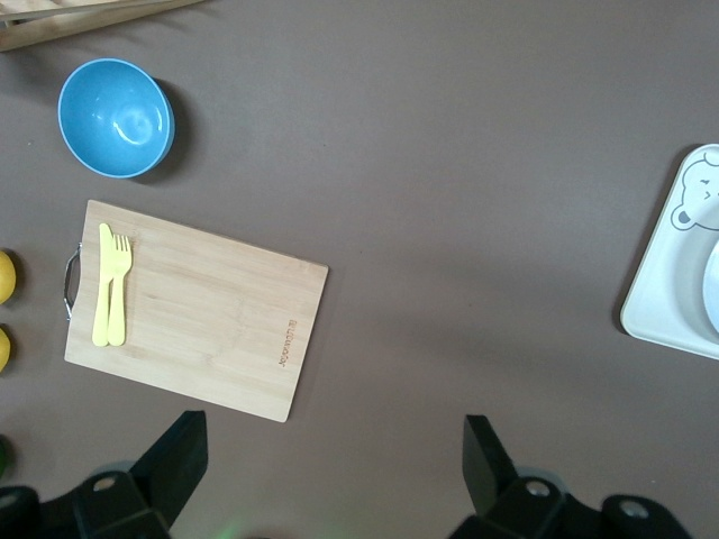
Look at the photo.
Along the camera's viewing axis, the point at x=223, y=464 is 25.8 inches out.
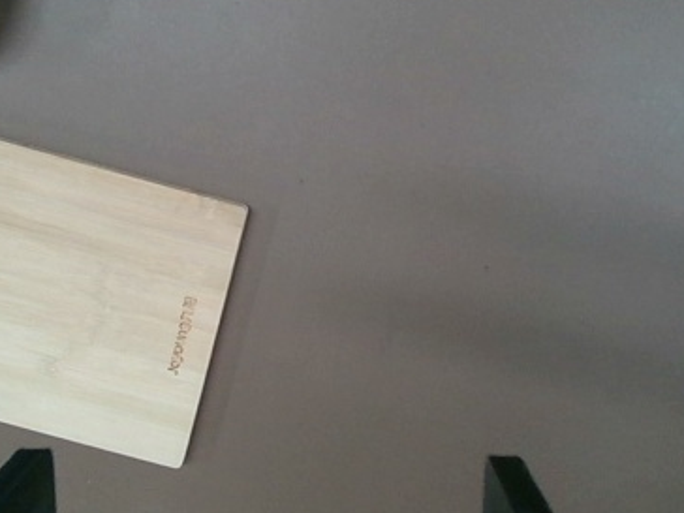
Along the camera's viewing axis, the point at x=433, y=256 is 23.7 inches out.
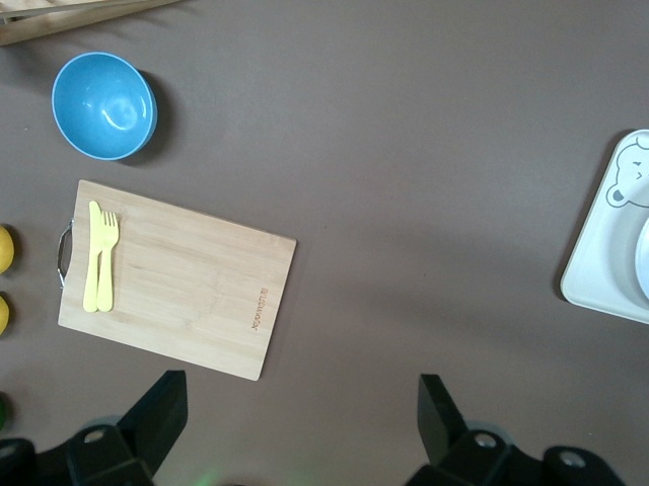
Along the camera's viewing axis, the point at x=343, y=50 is 21.2 inches out.
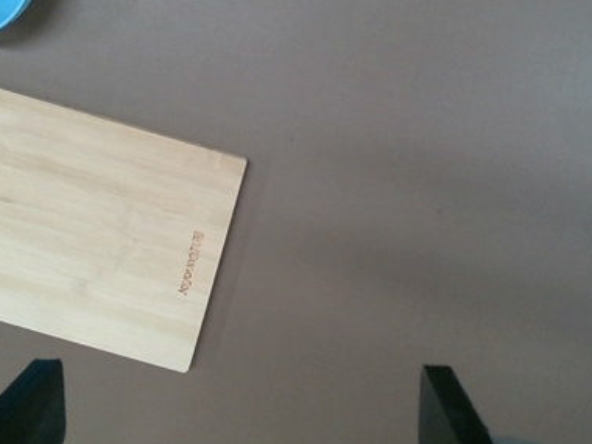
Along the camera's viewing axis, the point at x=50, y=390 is 5.7 inches out.
